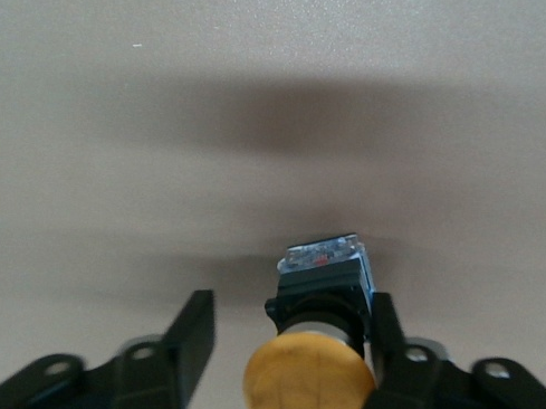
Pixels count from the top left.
### What is the distance that the fingertips are from the yellow button in inches?
1.7

